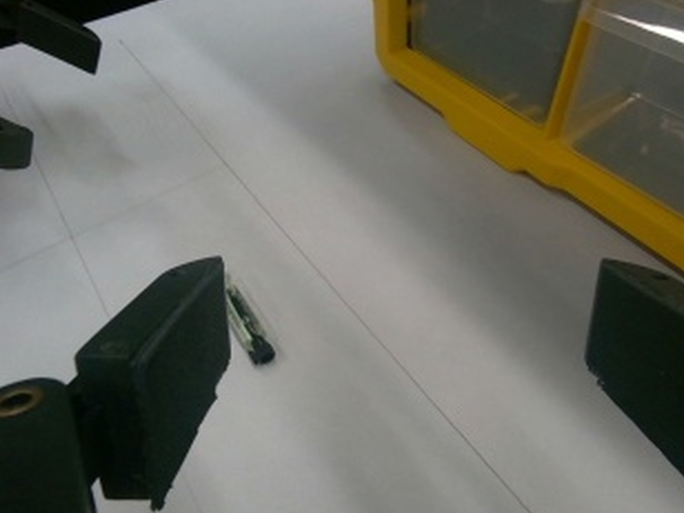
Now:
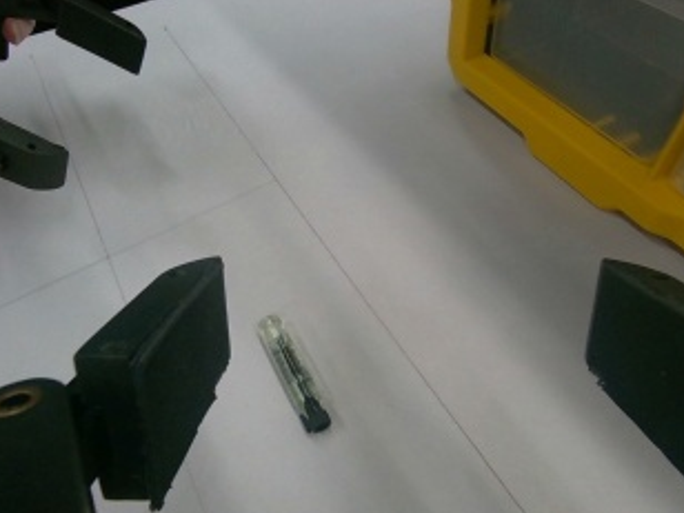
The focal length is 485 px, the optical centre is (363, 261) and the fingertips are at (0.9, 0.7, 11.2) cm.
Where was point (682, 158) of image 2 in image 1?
[566, 119]
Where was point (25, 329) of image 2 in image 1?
out of view
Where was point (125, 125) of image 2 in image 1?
[84, 124]
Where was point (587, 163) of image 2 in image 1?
[496, 133]
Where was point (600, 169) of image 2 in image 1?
[506, 137]
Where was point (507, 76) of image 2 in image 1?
[428, 66]
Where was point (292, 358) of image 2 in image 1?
[239, 305]
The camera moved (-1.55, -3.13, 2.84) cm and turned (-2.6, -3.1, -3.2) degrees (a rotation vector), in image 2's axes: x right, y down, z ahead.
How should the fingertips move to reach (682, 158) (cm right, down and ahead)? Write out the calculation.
Same point in image 1: (566, 119)
Lens distortion: small
Without the rotation = (566, 119) rotated by (2.6, 3.1, 3.2) degrees = (609, 104)
Disparity in x = 609 - 682 = -73 px
Pixels from centre = 609 - 363 = 246 px
Depth = (focal length * move right - pixels from centre * move ahead) / disparity = (485 * (-1.55) - 246 * 2.84) / (-73) = (-751.75 - 698.64) / (-73) = -1450.39 / (-73) = 19.9 cm
Right of the camera ≈ 13.3 cm
Down from the camera ≈ -4.3 cm
Offset = (right, down, depth) - fingertips = (13.3, -4.3, 19.9) - (0.9, 0.7, 11.2) = (12.4, -5.0, 8.7) cm
If I closed now, would that point be between the fingertips? no
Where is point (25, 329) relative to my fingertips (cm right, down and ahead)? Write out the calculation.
Same point in image 1: out of view, so can't triangulate
Depth by eye ≈ 21.4 cm
Right of the camera ≈ -15.1 cm
Down from the camera ≈ 3.1 cm
Offset = (right, down, depth) - fingertips = (-15.1, 3.1, 21.4) - (0.9, 0.7, 11.2) = (-16.0, 2.4, 10.2) cm
If I closed now, would that point be between the fingertips? no
